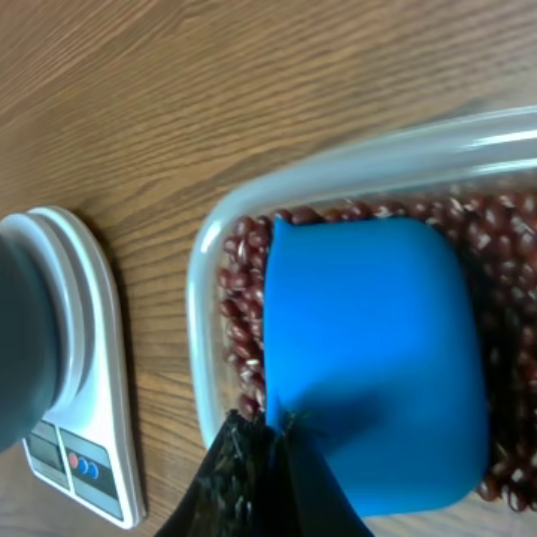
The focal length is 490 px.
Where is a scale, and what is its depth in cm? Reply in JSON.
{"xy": [78, 445], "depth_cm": 34.4}
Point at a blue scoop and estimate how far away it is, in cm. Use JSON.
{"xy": [373, 355], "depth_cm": 10.5}
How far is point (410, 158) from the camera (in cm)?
11.3
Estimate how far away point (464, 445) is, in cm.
10.6
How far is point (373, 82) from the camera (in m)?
0.195
